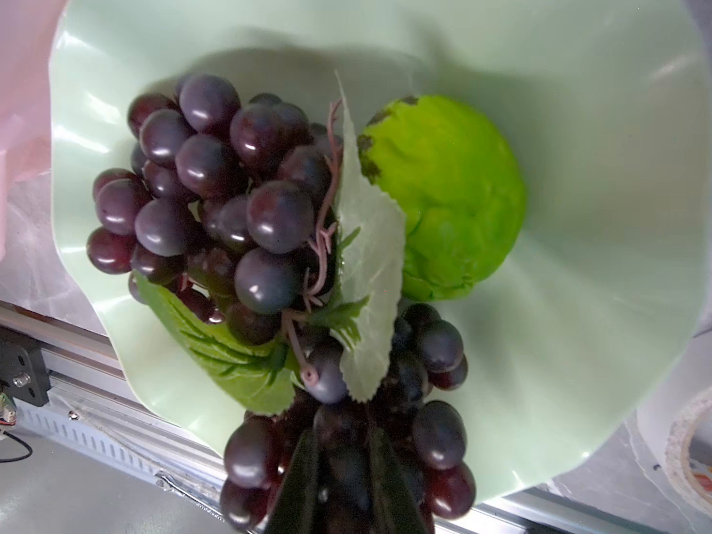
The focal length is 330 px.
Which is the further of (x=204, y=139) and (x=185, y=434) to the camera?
(x=185, y=434)

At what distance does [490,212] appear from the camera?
0.094m

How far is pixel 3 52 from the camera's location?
110 millimetres

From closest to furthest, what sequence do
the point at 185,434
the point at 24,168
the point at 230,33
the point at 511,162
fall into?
the point at 511,162
the point at 230,33
the point at 24,168
the point at 185,434

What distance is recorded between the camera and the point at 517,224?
0.100 metres

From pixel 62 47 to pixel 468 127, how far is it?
0.130 meters

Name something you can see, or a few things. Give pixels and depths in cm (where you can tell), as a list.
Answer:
- pale green plate [601, 130]
- small green ball [449, 195]: 9.0 cm

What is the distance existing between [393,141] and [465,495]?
0.294 feet

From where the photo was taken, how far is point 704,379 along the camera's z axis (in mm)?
139

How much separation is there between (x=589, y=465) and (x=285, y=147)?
22.9 cm

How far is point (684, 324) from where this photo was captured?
89mm

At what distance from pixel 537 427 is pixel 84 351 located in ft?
1.087

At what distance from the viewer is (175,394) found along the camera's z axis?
16.0cm

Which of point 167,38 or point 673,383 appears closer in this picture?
point 167,38

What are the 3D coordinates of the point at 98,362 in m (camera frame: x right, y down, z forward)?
(-0.221, 0.076, 0.277)

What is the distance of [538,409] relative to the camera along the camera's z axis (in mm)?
123

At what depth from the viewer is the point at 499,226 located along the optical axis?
0.097 m

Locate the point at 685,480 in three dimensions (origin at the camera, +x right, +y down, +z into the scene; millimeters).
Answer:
(151, 91, 152)
